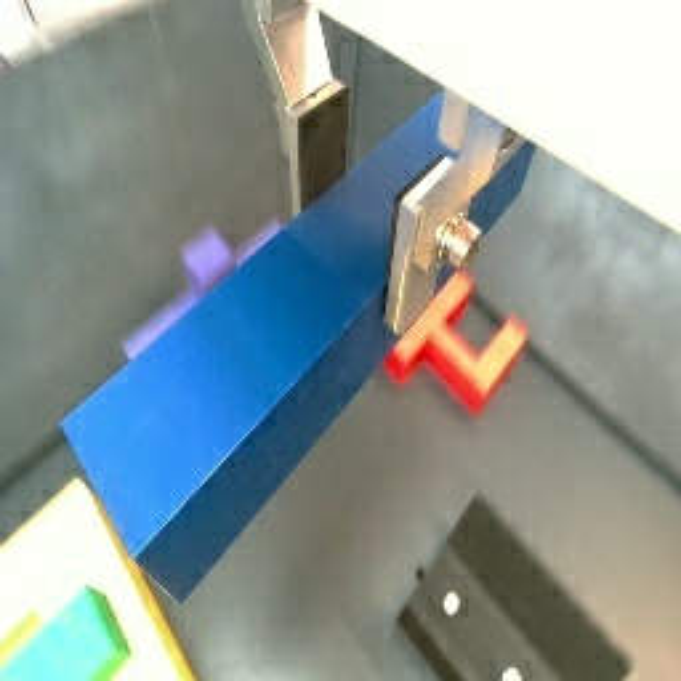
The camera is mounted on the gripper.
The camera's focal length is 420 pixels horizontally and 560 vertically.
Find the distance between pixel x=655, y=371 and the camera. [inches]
13.9 inches
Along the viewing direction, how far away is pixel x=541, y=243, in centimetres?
40.1 centimetres
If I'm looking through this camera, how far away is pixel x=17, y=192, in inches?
12.9 inches
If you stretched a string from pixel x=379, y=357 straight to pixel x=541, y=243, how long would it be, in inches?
12.0 inches
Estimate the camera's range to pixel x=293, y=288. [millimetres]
141 millimetres
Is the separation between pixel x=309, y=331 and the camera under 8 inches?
yes
